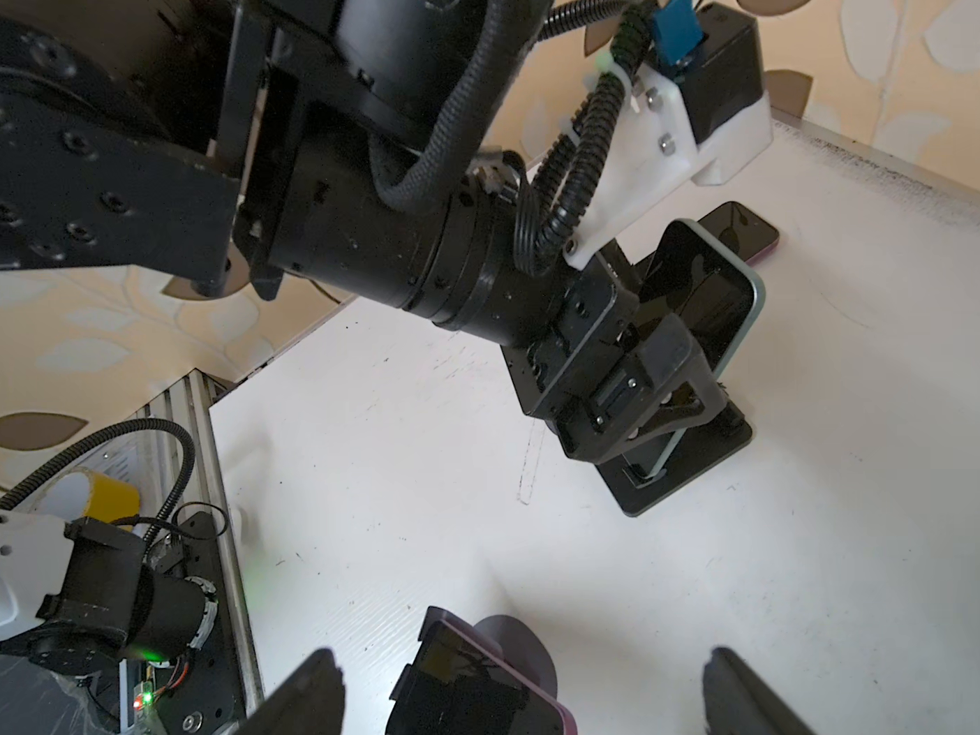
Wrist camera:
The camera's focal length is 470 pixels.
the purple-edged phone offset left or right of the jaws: Left: 0.7 in
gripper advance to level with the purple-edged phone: 2.9 in
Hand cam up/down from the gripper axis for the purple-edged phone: Down
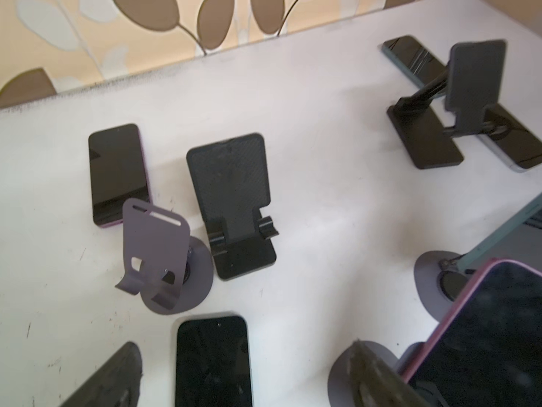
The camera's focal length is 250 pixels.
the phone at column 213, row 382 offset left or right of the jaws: Left: 1.2 in
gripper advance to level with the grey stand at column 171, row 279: 4.5 in
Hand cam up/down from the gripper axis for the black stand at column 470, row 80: Up
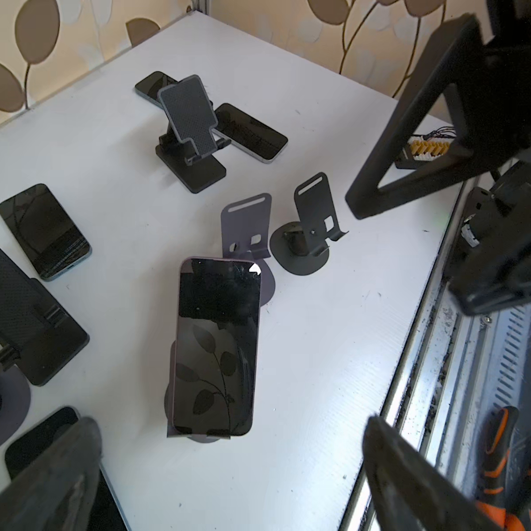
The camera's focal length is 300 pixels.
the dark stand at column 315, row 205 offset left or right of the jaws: Right: 3.9 in
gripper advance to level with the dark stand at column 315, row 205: 11.3 in
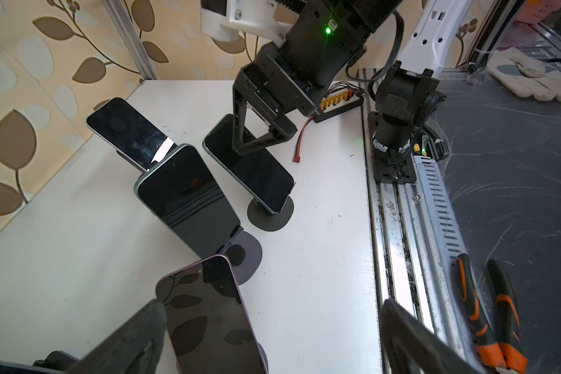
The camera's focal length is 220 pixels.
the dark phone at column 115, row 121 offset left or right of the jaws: Left: 10.1 in
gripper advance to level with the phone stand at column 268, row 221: 9.9 in
